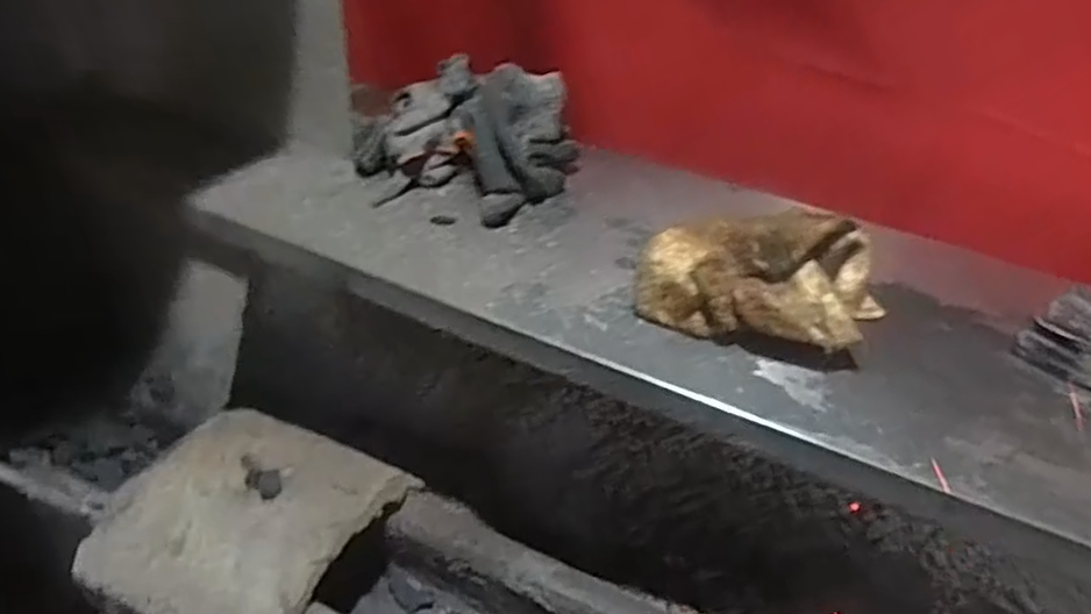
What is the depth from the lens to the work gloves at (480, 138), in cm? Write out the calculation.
Edge pixels: (352, 148), (580, 149)
True size parallel to the image plane: about 22.5 cm
Size in pixels = sqrt((580 - 352)^2 + (149 - 148)^2) = 228 px
Focal length: about 790 px
Distance from the camera = focal length * true size / size in pixels = 790 * 22.5 / 228 = 78.0 cm
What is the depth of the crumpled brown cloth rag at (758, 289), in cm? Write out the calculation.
Edge pixels: (634, 280), (884, 309)
True size parallel to the image plane: about 19.8 cm
Size in pixels = sqrt((884 - 634)^2 + (309 - 280)^2) = 252 px
Distance from the camera = focal length * true size / size in pixels = 790 * 19.8 / 252 = 62.1 cm
